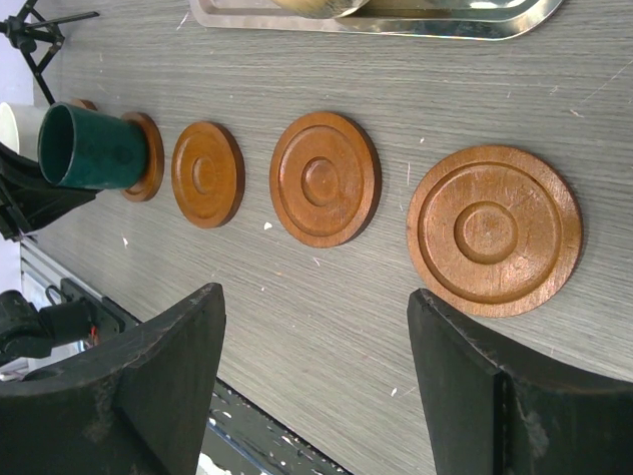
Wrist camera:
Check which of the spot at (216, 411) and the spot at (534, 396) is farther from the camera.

the spot at (216, 411)

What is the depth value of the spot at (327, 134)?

34.4cm

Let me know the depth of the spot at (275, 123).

39.1cm

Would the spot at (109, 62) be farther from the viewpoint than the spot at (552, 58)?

yes

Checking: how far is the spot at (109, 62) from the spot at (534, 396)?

63.7cm

